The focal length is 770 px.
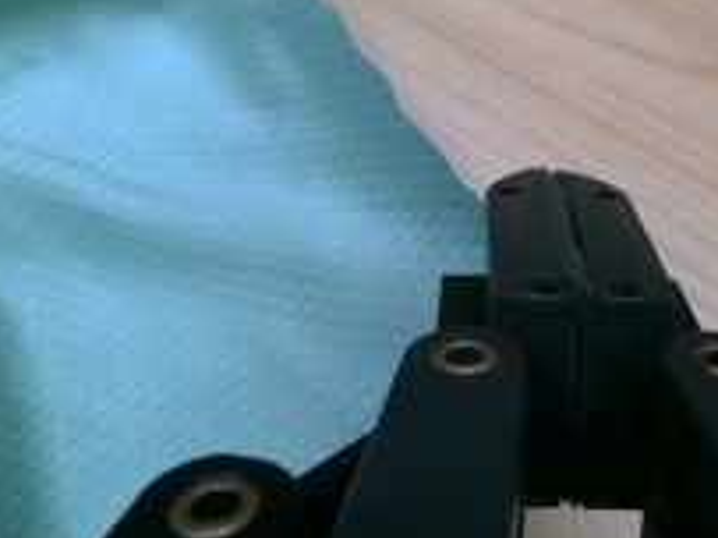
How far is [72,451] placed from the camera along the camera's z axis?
11.3cm

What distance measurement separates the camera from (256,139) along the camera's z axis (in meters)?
0.14

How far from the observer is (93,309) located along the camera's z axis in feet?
0.41

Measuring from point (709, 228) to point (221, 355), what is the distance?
9.7cm

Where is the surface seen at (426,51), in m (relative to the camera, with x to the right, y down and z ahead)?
(0.015, -0.049, 0.169)

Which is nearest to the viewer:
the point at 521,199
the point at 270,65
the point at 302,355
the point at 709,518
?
the point at 709,518

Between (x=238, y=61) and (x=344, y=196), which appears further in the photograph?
(x=238, y=61)

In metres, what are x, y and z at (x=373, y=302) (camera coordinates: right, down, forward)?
(0.003, 0.005, 0.120)

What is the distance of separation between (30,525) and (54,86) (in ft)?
0.26

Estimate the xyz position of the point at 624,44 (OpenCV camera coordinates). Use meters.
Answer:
(0.061, -0.052, 0.168)

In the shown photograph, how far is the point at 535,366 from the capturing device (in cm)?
7.6

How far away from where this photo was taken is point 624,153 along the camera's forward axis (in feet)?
0.51

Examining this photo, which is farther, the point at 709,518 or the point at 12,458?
the point at 12,458

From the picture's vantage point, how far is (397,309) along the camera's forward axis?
4.65 inches

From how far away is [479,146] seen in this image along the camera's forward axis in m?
0.16

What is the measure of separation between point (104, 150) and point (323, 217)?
44mm

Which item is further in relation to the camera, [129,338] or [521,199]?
[129,338]

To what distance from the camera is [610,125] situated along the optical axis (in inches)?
6.24

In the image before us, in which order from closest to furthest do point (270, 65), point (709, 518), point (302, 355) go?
point (709, 518)
point (302, 355)
point (270, 65)

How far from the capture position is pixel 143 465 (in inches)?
4.33

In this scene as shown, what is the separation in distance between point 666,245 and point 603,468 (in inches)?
3.24
